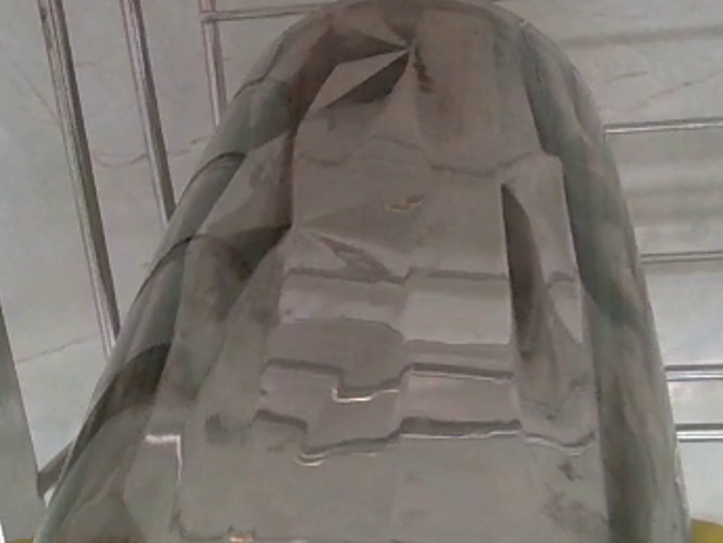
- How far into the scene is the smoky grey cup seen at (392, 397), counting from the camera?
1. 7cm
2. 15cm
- 1.
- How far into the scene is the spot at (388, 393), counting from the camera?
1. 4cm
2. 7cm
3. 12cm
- 2.
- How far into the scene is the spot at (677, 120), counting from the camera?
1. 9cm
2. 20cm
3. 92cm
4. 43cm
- 2.
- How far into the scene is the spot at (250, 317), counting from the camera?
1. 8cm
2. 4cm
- 1.
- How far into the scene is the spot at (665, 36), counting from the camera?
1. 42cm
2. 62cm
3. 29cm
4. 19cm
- 4.
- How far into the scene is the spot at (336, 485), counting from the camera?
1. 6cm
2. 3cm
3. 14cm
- 1.
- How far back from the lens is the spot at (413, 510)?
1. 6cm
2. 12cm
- 1.
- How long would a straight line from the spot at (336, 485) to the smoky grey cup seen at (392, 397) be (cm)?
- 1cm
